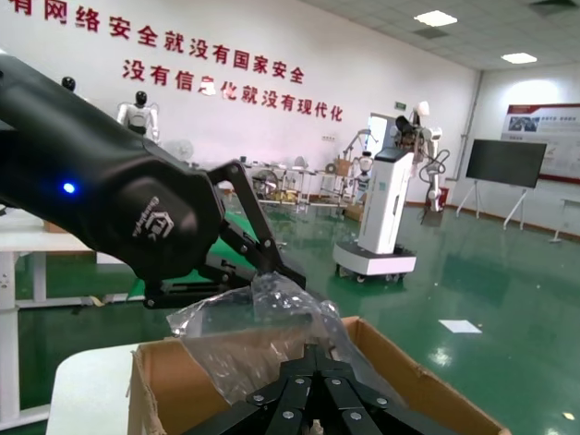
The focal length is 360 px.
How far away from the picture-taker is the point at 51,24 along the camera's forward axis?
503.2 cm

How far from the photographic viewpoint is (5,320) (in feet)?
3.85

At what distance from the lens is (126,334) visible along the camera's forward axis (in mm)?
1976

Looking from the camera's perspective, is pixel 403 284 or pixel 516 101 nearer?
pixel 403 284

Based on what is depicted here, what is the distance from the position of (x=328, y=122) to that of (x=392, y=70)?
1.78m

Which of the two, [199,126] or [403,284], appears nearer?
[403,284]

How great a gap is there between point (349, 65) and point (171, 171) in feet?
23.98

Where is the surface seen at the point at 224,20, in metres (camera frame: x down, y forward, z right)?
(-3.188, 5.851, -1.055)

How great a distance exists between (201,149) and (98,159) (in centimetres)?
616.2

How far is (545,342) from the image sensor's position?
8.606ft

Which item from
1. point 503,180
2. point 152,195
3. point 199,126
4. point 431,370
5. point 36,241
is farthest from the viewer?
point 503,180

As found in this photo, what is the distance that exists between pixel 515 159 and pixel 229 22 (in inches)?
236.43

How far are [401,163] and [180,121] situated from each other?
13.215ft

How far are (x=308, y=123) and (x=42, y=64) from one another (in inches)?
164.95

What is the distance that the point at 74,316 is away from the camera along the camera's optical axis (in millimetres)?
2071

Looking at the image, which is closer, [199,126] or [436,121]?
[199,126]

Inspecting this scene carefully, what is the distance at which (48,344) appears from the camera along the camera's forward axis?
70.25 inches

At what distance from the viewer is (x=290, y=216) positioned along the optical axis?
5.90 meters

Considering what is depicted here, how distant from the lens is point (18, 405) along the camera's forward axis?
1282 millimetres

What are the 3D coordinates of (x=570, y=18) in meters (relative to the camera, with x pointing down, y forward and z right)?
(-3.048, 5.464, 4.280)

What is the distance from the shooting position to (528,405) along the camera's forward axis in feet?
6.07

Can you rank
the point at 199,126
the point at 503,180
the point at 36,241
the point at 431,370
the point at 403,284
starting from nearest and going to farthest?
the point at 36,241 → the point at 431,370 → the point at 403,284 → the point at 199,126 → the point at 503,180

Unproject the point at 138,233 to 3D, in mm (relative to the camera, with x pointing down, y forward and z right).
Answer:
(10, 219, -92)
